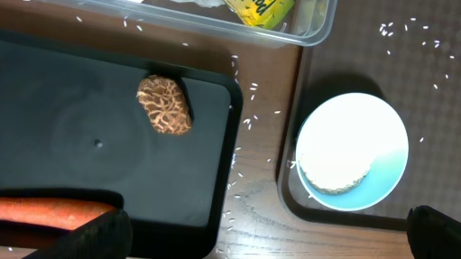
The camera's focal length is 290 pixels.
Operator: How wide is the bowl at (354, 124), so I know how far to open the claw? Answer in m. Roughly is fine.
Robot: 0.12 metres
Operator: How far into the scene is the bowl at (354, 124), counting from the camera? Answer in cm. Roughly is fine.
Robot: 32 centimetres
